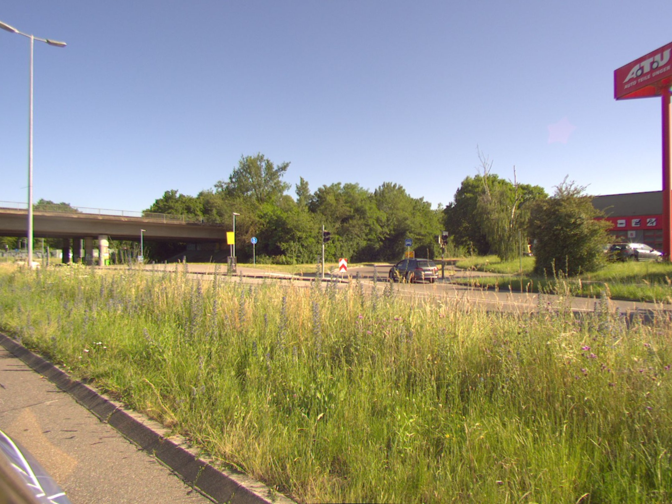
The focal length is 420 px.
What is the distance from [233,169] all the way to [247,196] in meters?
4.67

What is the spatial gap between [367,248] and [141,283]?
64325 mm

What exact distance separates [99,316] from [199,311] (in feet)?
6.83

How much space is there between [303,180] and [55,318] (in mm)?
70927

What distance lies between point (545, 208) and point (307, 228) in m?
40.0

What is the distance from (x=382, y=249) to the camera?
252ft

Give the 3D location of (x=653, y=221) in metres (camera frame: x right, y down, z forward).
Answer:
(34.74, -3.20, 44.36)

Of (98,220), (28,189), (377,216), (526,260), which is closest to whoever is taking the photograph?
(28,189)

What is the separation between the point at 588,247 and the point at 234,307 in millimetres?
27020

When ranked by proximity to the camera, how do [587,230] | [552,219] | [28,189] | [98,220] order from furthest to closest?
[98,220] > [552,219] > [587,230] > [28,189]

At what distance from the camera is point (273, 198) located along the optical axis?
220 feet

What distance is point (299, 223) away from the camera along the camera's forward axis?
200 ft

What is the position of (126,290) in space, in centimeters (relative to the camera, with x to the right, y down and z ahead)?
(-429, 76, 881)

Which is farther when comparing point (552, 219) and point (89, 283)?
point (552, 219)

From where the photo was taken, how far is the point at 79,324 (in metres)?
6.52

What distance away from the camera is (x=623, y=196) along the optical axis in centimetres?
4646

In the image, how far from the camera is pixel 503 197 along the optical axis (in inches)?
1488

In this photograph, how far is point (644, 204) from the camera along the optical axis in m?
45.0

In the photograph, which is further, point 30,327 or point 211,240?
point 211,240

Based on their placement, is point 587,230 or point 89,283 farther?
point 587,230

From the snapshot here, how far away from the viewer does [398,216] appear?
77937 mm

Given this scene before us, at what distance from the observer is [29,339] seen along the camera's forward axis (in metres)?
6.42

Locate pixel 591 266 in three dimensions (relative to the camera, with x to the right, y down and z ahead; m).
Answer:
(16.14, 0.92, 25.72)
